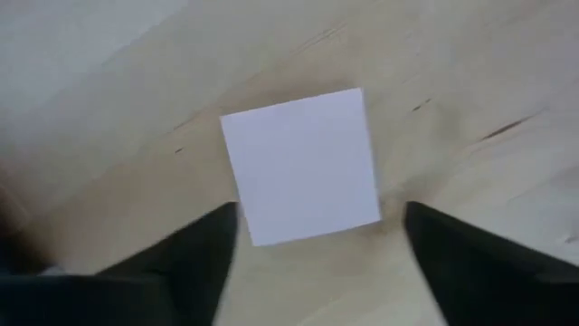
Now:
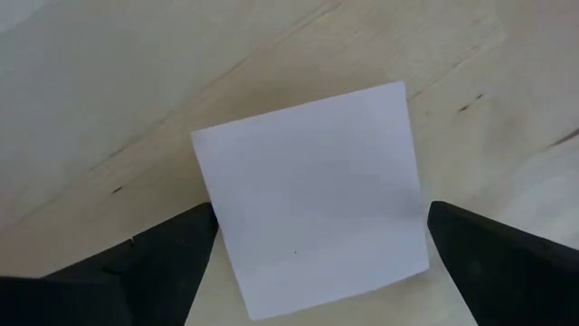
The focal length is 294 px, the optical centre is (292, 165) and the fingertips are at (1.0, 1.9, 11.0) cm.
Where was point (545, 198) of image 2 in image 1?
[475, 180]
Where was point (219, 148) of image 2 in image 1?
[239, 127]
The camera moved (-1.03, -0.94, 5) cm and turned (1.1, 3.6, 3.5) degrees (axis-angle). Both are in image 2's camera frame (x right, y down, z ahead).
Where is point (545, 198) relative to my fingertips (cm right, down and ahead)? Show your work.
Same point in image 1: (475, 180)
Lens distortion: small
Without the rotation = (475, 180) rotated by (-1.1, -3.6, -3.5) degrees = (451, 175)
Disparity in x = 451 - 545 = -94 px
Pixels from centre = 451 - 292 = 159 px
Depth = (focal length * move right - pixels from centre * move ahead) / disparity = (294 * (-1.03) - 159 * 5) / (-94) = (-302.82 - 795) / (-94) = -1097.82 / (-94) = 11.7 cm
Right of the camera: about 10.3 cm
Down from the camera: about 1.3 cm
From the fingertips = (right, down, depth) - fingertips = (10.3, 1.3, 11.7) - (1.0, 1.9, 11.0) = (9.3, -0.6, 0.7) cm
Would the fingertips close on that exact spot? no
